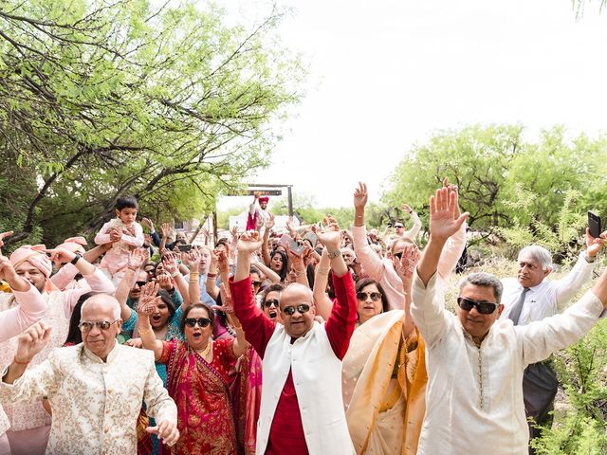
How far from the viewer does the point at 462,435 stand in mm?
2566

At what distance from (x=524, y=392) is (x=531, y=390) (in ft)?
0.18

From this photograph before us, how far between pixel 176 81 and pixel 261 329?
7018 mm

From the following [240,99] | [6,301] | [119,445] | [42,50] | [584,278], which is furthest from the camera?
[240,99]

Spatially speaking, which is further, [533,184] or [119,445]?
[533,184]

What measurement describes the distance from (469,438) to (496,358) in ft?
1.37

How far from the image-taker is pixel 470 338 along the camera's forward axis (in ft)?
8.82

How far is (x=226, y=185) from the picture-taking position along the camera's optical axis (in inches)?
565

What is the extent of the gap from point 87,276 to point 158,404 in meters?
1.63

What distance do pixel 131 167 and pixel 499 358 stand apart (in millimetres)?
12325

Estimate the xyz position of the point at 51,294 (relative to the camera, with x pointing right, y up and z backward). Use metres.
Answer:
(-1.87, -0.50, -3.79)

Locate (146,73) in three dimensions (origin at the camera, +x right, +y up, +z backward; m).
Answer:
(-1.91, 1.87, -6.20)

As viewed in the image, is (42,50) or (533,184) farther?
(533,184)

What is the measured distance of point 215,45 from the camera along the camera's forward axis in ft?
34.9

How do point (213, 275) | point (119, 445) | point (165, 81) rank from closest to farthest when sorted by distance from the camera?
point (119, 445), point (213, 275), point (165, 81)

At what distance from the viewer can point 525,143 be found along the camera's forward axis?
2741 centimetres

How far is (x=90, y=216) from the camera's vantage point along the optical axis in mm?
14773

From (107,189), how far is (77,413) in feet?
45.5

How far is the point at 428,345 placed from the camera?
2.67 metres

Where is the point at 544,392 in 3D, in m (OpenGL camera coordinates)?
(1.89, -1.30, -4.00)

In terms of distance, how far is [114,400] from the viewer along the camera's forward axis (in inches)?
107

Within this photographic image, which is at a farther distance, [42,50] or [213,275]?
[42,50]

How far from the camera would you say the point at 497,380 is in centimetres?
257
